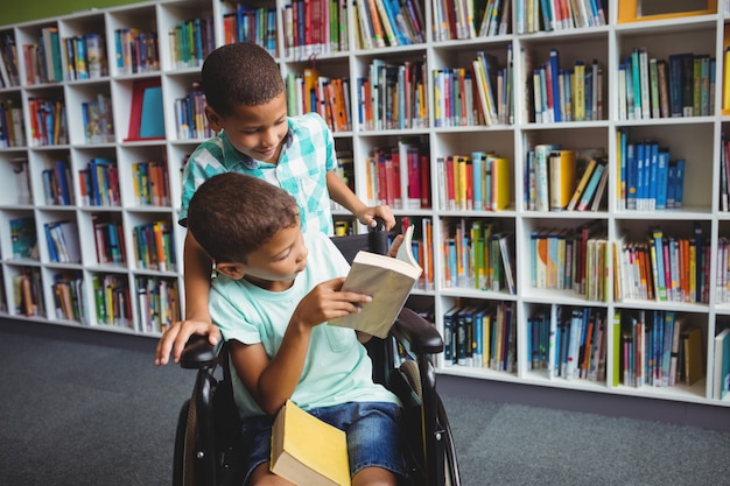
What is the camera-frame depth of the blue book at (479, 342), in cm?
295.9
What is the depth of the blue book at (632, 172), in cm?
259.0
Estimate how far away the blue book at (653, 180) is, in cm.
255.5
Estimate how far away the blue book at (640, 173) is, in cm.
256.6
